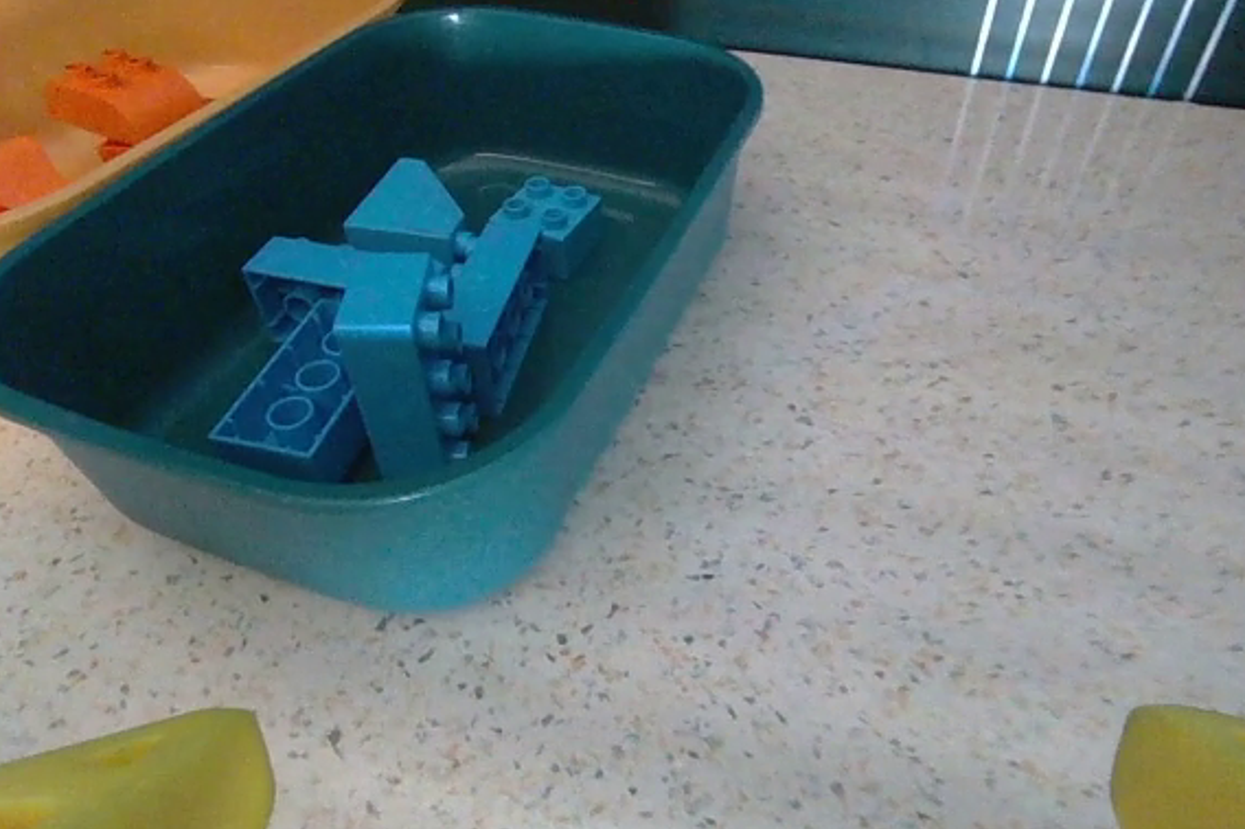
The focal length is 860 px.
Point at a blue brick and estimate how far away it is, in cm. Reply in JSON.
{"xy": [294, 424], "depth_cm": 24.1}
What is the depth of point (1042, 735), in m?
0.209
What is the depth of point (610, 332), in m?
0.208
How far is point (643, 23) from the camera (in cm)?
48.2
